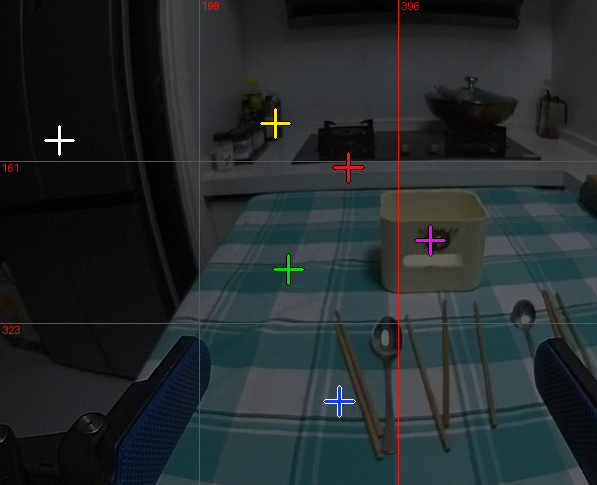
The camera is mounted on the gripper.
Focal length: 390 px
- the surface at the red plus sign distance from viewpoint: 40.1 inches
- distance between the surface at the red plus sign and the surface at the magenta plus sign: 20.9 inches
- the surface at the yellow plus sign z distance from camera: 55.7 inches
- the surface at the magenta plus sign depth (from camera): 20.9 inches
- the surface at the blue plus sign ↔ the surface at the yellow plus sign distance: 46.8 inches
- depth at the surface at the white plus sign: 40.4 inches
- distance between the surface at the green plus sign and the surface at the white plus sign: 35.1 inches
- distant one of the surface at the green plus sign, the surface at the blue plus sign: The surface at the green plus sign
